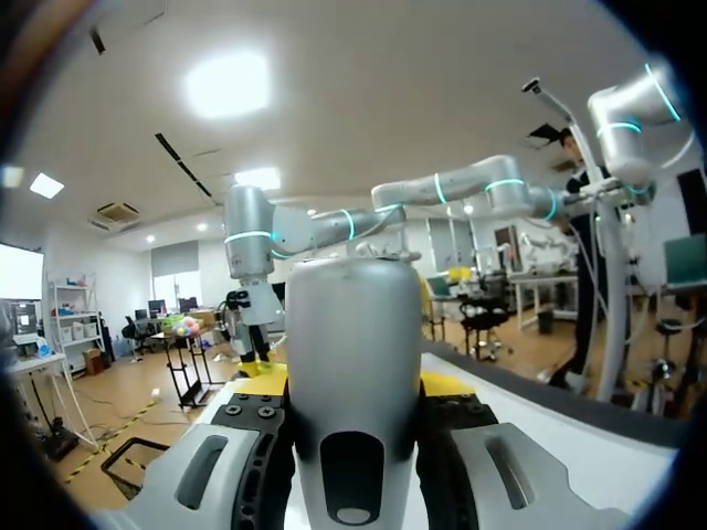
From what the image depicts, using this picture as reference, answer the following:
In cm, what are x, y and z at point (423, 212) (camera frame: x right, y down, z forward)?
(138.6, -130.4, 479.1)

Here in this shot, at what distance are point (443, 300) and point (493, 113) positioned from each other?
2230 mm

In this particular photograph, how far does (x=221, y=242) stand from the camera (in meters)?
4.333

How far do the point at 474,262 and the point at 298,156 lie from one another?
4.239 meters

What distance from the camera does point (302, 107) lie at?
1745 millimetres

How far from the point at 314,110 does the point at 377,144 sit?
1.015 meters

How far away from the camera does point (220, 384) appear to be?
214.3cm

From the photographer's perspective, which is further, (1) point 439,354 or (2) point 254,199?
(1) point 439,354

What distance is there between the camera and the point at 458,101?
5.742 feet

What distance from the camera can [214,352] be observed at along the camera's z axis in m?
3.621

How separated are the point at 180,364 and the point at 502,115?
215.25 inches

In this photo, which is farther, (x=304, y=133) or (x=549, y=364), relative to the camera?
(x=304, y=133)

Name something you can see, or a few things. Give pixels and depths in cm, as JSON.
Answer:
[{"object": "probe", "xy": [354, 320], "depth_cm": 7.0}]

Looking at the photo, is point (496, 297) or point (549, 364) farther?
point (496, 297)

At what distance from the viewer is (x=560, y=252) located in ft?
8.628

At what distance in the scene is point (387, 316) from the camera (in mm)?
72

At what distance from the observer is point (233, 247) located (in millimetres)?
399

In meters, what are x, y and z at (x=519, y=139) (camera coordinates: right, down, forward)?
(2.267, -1.888, 2.323)
